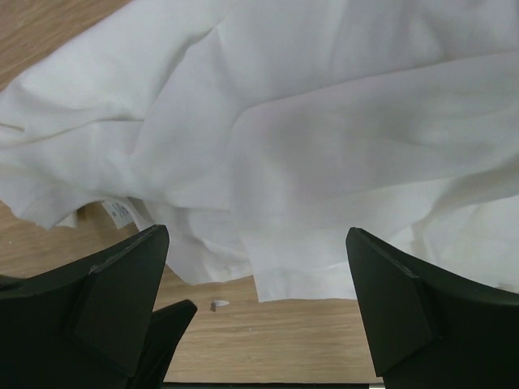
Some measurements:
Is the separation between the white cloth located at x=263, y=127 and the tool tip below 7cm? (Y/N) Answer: N
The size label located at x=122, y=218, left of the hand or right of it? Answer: Hmm, left.
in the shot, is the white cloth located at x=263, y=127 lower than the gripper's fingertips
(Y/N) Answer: N.
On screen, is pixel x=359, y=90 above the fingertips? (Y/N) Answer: Y.
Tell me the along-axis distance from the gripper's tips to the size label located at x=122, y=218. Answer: Around 9cm to go.
